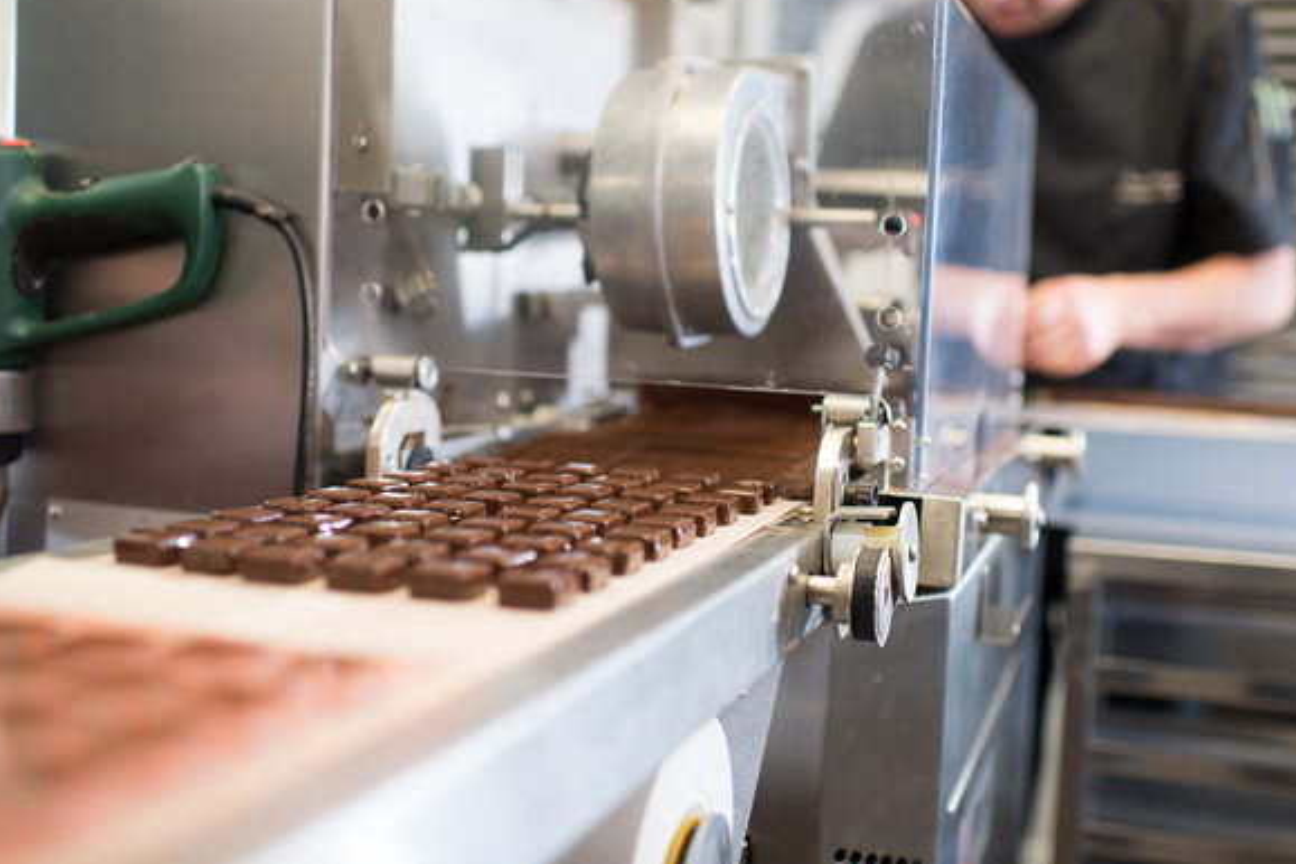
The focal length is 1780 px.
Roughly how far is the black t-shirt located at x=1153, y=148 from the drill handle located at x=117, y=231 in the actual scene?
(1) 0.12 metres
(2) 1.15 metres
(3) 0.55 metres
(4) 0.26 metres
2
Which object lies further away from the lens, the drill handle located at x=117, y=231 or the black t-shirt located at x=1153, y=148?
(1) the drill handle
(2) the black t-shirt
2
